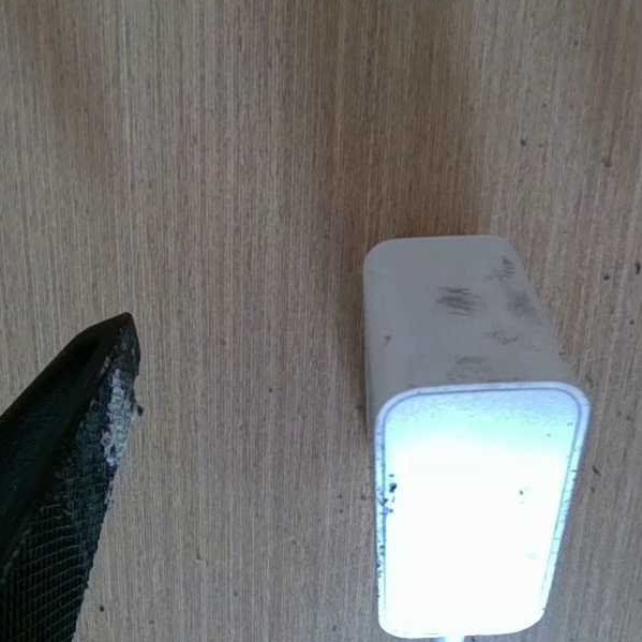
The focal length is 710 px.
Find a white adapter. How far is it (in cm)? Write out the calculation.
Position in the image: (479, 412)
Edges: (375, 440), (585, 430)
Span in pixels = √((585 - 375)² + (440 - 430)²) = 210 px
Physical span ≈ 2.8 cm
Distance = focal length × physical span / span in pixels = 710 × 2.8 / 210 = 9.5 cm
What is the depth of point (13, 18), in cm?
13.6
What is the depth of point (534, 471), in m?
0.095
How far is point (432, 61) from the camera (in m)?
0.138
